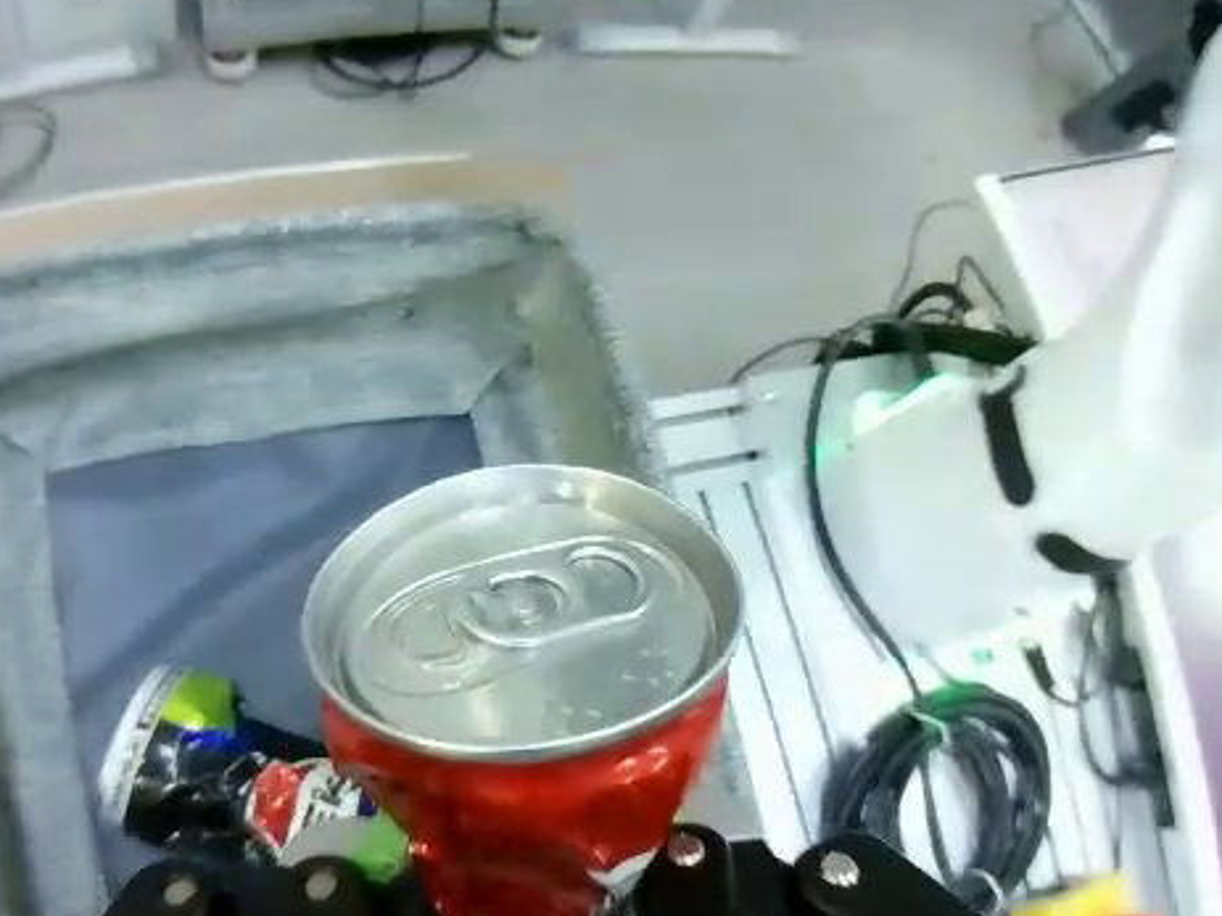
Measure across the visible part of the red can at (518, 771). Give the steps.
True size ≈ 4.3 cm
Endpoints: (326, 732), (680, 804)
Size in the image = √((680 - 326)² + (804 - 732)²) = 361 px
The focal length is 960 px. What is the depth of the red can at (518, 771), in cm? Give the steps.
Distance from the camera = focal length · true size / size in the image = 960 · 4.3 / 361 = 11.4 cm
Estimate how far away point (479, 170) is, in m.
0.41
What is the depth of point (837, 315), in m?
1.50
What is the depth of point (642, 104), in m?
1.54
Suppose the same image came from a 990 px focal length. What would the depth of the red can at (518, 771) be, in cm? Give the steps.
Distance from the camera = focal length · true size / size in the image = 990 · 4.3 / 361 = 11.8 cm
